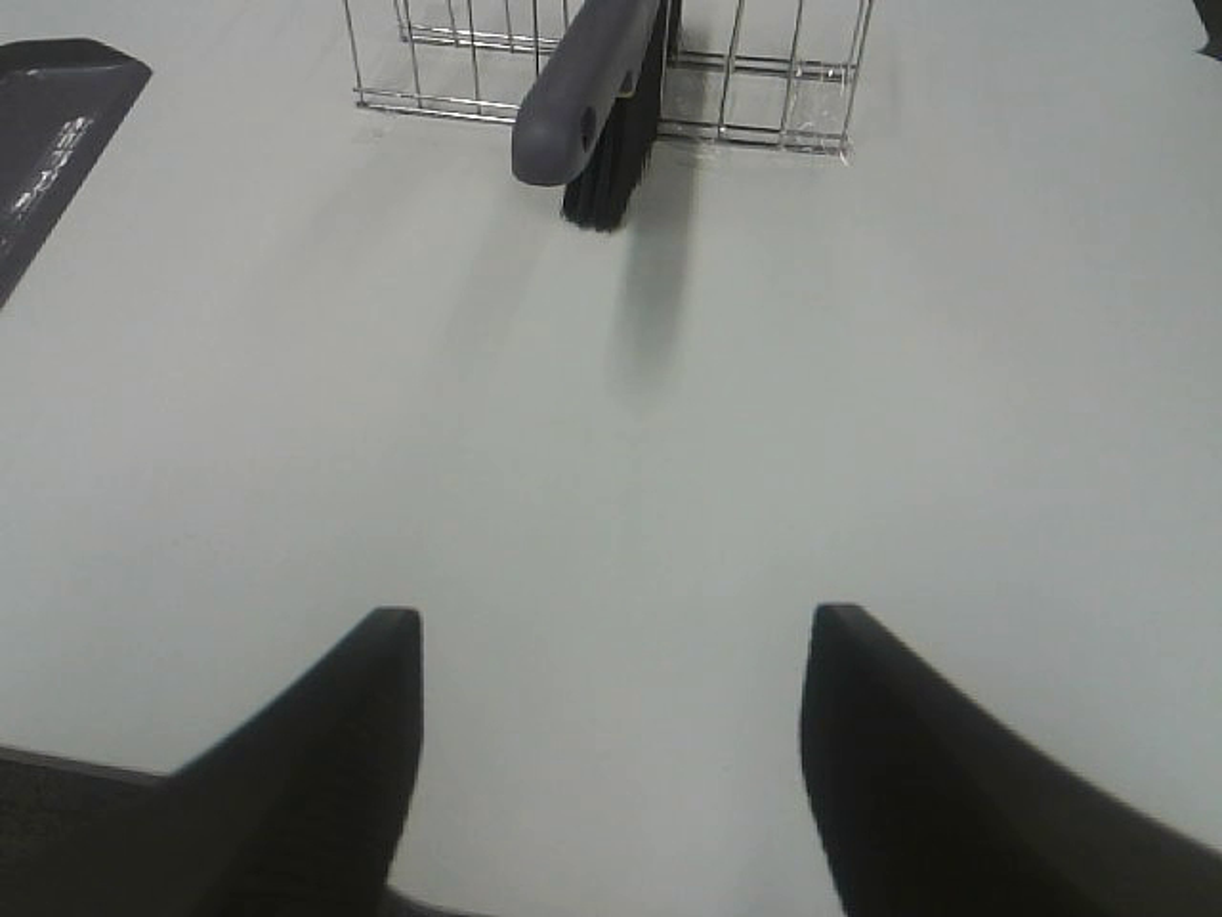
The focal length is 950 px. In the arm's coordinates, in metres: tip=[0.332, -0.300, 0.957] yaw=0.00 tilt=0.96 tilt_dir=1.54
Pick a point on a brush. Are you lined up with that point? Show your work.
Brush: pixel (583, 94)
Where the gripper would land, going straight down: below the image
Offset right in the image ~ 0.000 m
Offset up in the image ~ 0.266 m
Image right, in the arm's axes = (cos(yaw), sin(yaw)) = (cos(0.00), sin(0.00)) = (1.000, 0.000)
Image up, in the arm's axes = (-sin(yaw), cos(yaw)) = (0.000, 1.000)
Move = offset right * image right + offset up * image up = 0.000 * (1.000, 0.000) + 0.266 * (0.000, 1.000) = (0.000, 0.266) m
Target = tip + move = (0.332, -0.300) + (0.000, 0.266) = (0.332, -0.034) m
Distance to move = sqrt(0.000**2 + 0.266**2) = 0.266 m
Lined up (within 0.02 m)? 0.266 >= 0.02, so no
